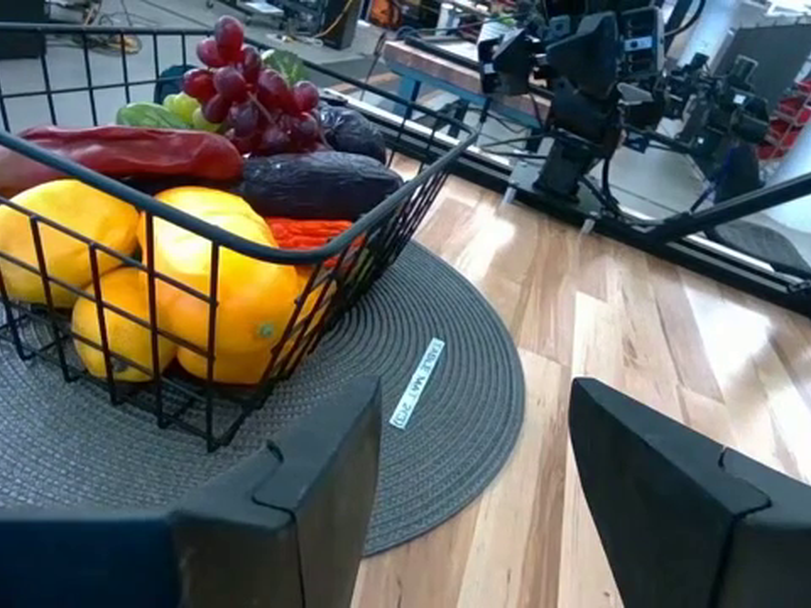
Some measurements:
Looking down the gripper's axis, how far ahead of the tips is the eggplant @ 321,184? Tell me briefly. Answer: The axial distance from the jaws to the eggplant @ 321,184 is 8.3 inches.
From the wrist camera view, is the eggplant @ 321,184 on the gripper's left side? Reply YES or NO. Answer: YES
